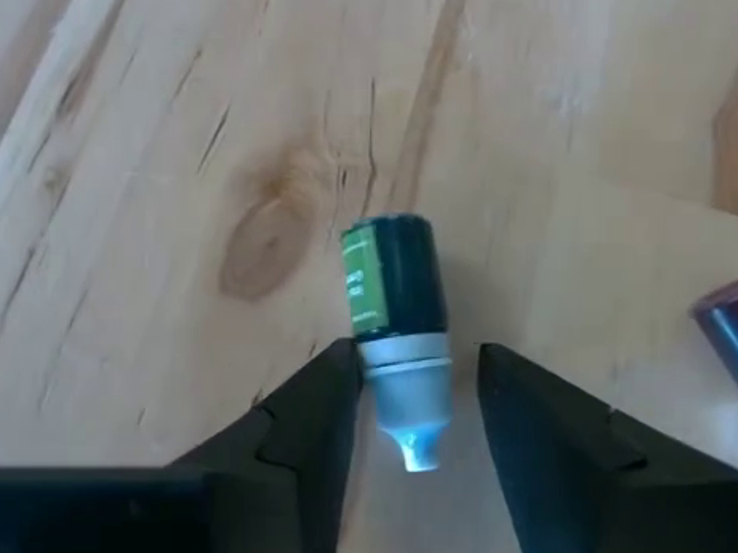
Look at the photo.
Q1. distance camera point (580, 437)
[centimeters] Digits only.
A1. 6.5

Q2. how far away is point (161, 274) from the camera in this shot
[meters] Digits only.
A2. 0.111

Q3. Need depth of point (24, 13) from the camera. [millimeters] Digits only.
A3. 125

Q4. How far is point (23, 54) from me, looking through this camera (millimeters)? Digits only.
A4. 122

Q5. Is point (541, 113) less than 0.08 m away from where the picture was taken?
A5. no

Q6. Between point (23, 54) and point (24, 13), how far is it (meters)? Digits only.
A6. 0.011

